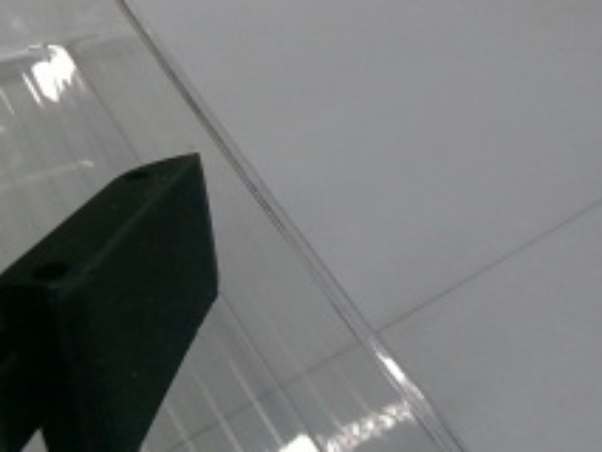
[request] Tell me the depth offset from the point at (74, 298) to the point at (89, 159). I need it in centimetres.
[reply] 17.3cm.
[request] Need depth of the point at (363, 286) from the camera. I need it in centimetres.
[reply] 20.7cm.
[request] If I'm looking through this camera, how far away is the point at (103, 314)? I need it in centimetres.
[reply] 7.5cm.
